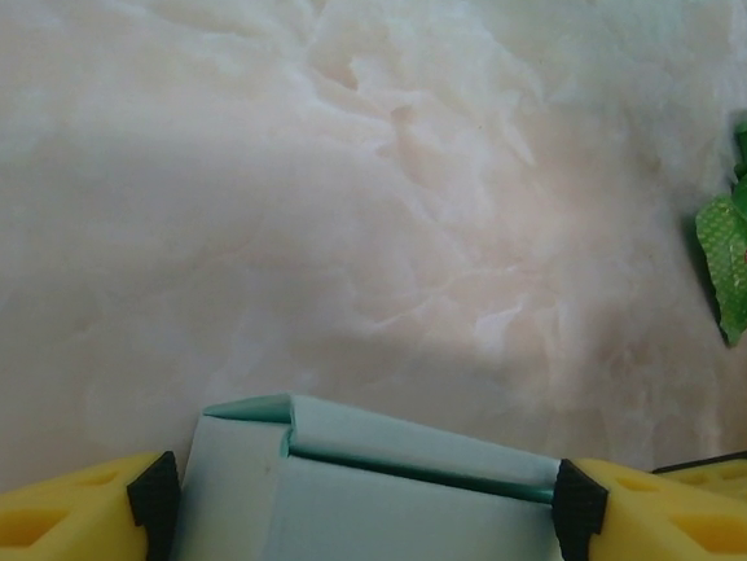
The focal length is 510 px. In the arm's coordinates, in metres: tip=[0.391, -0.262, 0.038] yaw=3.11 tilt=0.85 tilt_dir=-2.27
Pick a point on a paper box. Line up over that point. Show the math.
Paper box: at (319, 502)
Spot straight below the gripper: (368, 481)
Gap right in the image ≈ -0.020 m
Gap up in the image ≈ 0.001 m
Image right, in the arm's axes = (cos(yaw), sin(yaw)) = (cos(3.11), sin(3.11)) = (-1.000, 0.032)
Image up, in the arm's axes = (-sin(yaw), cos(yaw)) = (-0.032, -1.000)
Move = gap right × image right + gap up × image up = -0.020 × (-1.000, 0.032) + 0.001 × (-0.032, -1.000) = (0.020, -0.002) m
New position = tip + move = (0.391, -0.262) + (0.020, -0.002) = (0.411, -0.264) m
Distance to move = √(0.020² + (-0.002)²) = 0.02010 m
Already lined up (within 0.02 m)? 0.02010 ≥ 0.02, so no
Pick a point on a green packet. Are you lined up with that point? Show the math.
Green packet: at (742, 227)
Spot straight below the gripper: (368, 481)
Gap right in the image ≈ 0.198 m
Gap up in the image ≈ 0.087 m
Image right, in the arm's axes = (cos(yaw), sin(yaw)) = (cos(3.11), sin(3.11)) = (-1.000, 0.032)
Image up, in the arm's axes = (-sin(yaw), cos(yaw)) = (-0.032, -1.000)
Move = gap right × image right + gap up × image up = 0.198 × (-1.000, 0.032) + 0.087 × (-0.032, -1.000) = (-0.201, -0.081) m
New position = tip + move = (0.391, -0.262) + (-0.201, -0.081) = (0.190, -0.343) m
Distance to move = √((-0.201)² + (-0.081)²) = 0.217 m
Lined up (within 0.02 m)? 0.217 ≥ 0.02, so no
